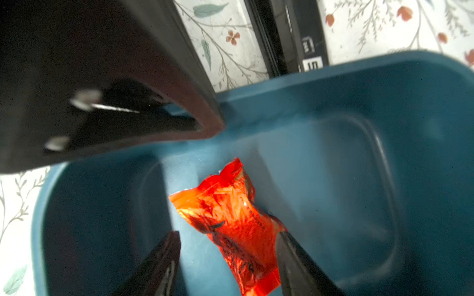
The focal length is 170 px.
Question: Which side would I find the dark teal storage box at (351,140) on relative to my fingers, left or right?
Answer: I'd say right.

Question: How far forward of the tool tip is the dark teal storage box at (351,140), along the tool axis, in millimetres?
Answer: I'd say 71 millimetres.

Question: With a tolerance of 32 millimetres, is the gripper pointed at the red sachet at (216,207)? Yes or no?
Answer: yes

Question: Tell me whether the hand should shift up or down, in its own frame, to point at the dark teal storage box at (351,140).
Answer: Move up.

